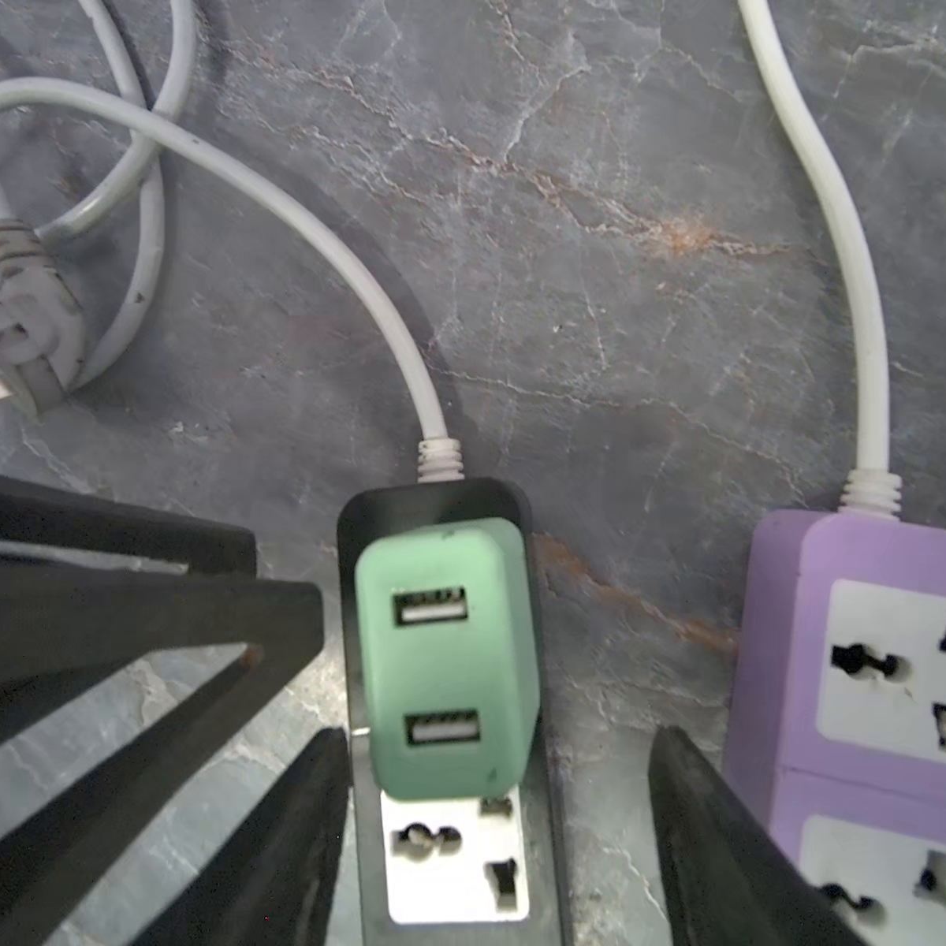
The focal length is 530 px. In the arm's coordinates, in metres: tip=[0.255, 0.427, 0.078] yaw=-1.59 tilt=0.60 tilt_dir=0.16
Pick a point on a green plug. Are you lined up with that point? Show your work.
Green plug: at (440, 656)
Spot straight below the gripper: (490, 760)
Error right in the picture ≈ -0.006 m
Error up in the picture ≈ 0.020 m
Picture right, in the arm's axes = (cos(yaw), sin(yaw)) = (cos(-1.59), sin(-1.59)) = (-0.019, -1.000)
Picture up, in the arm's axes = (-sin(yaw), cos(yaw)) = (1.000, -0.019)
Move = error right · picture right + error up · picture up = -0.006 · (-0.019, -1.000) + 0.020 · (1.000, -0.019) = (0.020, 0.006) m
Goal = tip + move = (0.255, 0.427) + (0.020, 0.006) = (0.275, 0.433) m
Length of the move = √(0.020² + 0.006²) = 0.021 m
Lined up (within 0.02 m)? 0.021 ≥ 0.02, so no
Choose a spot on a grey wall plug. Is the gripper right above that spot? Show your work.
Grey wall plug: at (10, 329)
Spot straight below the gripper: (490, 760)
Error right in the picture ≈ -0.140 m
Error up in the picture ≈ 0.091 m
Picture right, in the arm's axes = (cos(yaw), sin(yaw)) = (cos(-1.59), sin(-1.59)) = (-0.019, -1.000)
Picture up, in the arm's axes = (-sin(yaw), cos(yaw)) = (1.000, -0.019)
Move = error right · picture right + error up · picture up = -0.140 · (-0.019, -1.000) + 0.091 · (1.000, -0.019) = (0.094, 0.138) m
Goal = tip + move = (0.255, 0.427) + (0.094, 0.138) = (0.349, 0.565) m
Length of the move = √(0.094² + 0.138²) = 0.167 m
Lined up (within 0.02 m)? 0.167 ≥ 0.02, so no
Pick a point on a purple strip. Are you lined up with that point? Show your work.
Purple strip: at (881, 656)
Spot straight below the gripper: (490, 760)
Error right in the picture ≈ 0.085 m
Error up in the picture ≈ 0.011 m
Picture right, in the arm's axes = (cos(yaw), sin(yaw)) = (cos(-1.59), sin(-1.59)) = (-0.019, -1.000)
Picture up, in the arm's axes = (-sin(yaw), cos(yaw)) = (1.000, -0.019)
Move = error right · picture right + error up · picture up = 0.085 · (-0.019, -1.000) + 0.011 · (1.000, -0.019) = (0.009, -0.085) m
Goal = tip + move = (0.255, 0.427) + (0.009, -0.085) = (0.264, 0.342) m
Length of the move = √(0.009² + (-0.085)²) = 0.085 m
Lined up (within 0.02 m)? 0.085 ≥ 0.02, so no
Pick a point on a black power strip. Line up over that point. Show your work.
Black power strip: at (428, 494)
Spot straight below the gripper: (490, 760)
Error right in the picture ≈ -0.020 m
Error up in the picture ≈ 0.047 m
Picture right, in the arm's axes = (cos(yaw), sin(yaw)) = (cos(-1.59), sin(-1.59)) = (-0.019, -1.000)
Picture up, in the arm's axes = (-sin(yaw), cos(yaw)) = (1.000, -0.019)
Move = error right · picture right + error up · picture up = -0.020 · (-0.019, -1.000) + 0.047 · (1.000, -0.019) = (0.047, 0.019) m
Goal = tip + move = (0.255, 0.427) + (0.047, 0.019) = (0.302, 0.446) m
Length of the move = √(0.047² + 0.019²) = 0.051 m
Lined up to begin with (within 0.02 m)? 0.051 ≥ 0.02, so no
